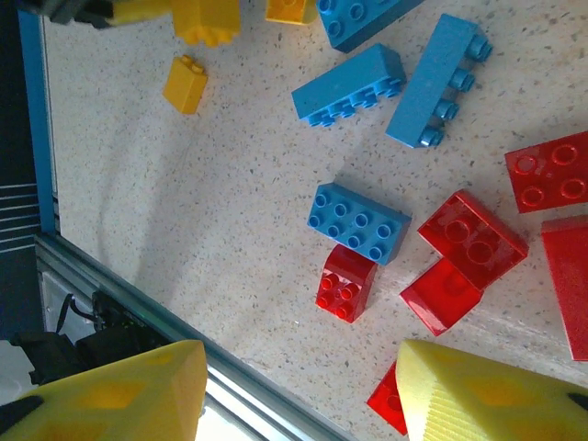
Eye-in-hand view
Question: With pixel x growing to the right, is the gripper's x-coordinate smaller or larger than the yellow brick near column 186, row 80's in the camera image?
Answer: larger

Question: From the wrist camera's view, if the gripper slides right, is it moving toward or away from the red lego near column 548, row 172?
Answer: toward

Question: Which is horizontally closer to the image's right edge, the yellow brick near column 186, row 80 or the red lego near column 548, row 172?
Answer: the red lego

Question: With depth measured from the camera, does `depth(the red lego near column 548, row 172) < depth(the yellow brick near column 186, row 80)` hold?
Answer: yes

